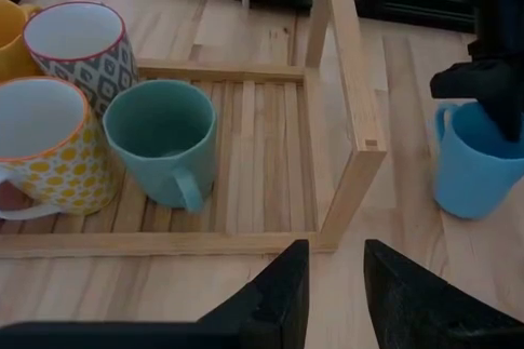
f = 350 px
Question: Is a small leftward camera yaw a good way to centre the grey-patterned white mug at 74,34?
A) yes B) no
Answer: A) yes

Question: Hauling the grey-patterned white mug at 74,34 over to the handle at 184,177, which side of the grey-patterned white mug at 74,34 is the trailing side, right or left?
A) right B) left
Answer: B) left

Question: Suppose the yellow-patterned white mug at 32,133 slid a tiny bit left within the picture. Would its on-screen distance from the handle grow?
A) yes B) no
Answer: A) yes

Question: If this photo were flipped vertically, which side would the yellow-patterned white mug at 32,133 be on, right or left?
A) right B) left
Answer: B) left

